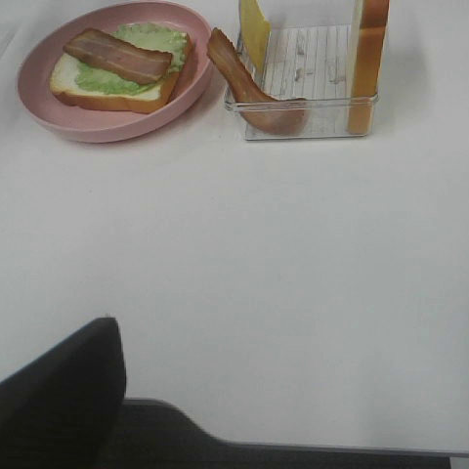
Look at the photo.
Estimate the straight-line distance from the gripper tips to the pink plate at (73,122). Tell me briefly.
Looks like 447 millimetres.
